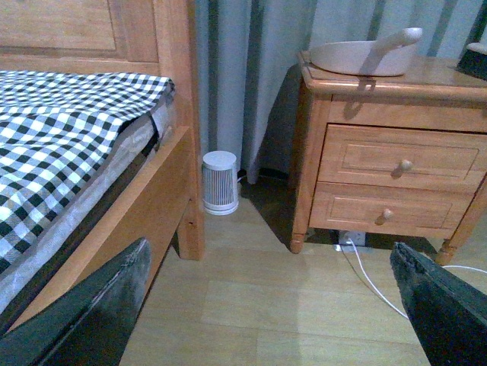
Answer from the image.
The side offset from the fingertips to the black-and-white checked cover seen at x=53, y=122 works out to 23.4 cm to the left.
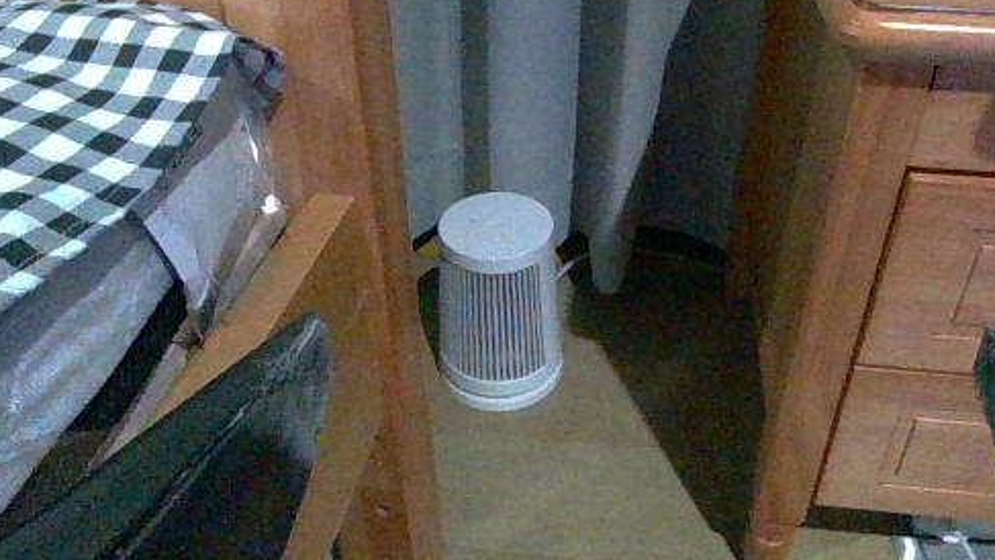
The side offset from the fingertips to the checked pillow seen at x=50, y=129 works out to 19.8 cm to the left.
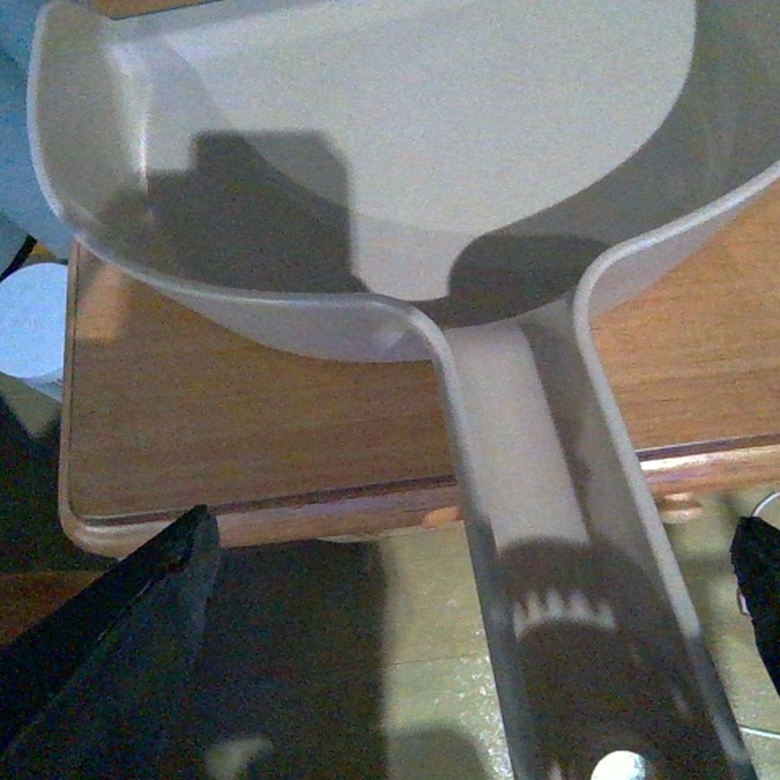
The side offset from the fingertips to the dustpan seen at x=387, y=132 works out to 1.8 cm to the left.
